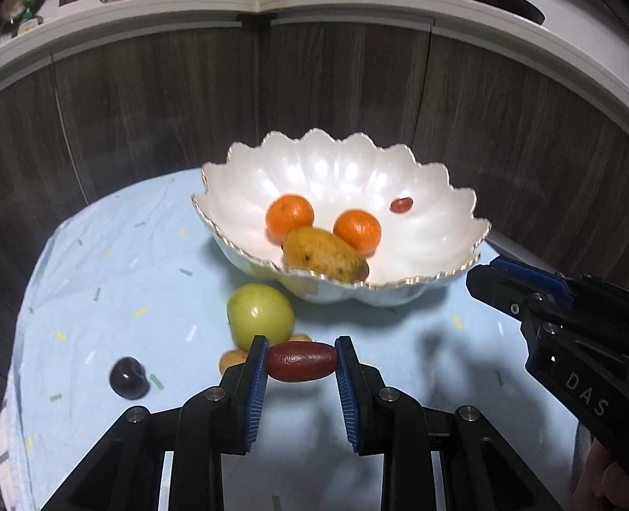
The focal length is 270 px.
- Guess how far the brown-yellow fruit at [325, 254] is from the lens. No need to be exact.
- about 206 millimeters
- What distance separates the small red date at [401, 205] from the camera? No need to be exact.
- about 317 millimeters
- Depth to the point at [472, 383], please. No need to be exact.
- about 169 millimeters
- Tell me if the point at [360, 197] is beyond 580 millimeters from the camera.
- no
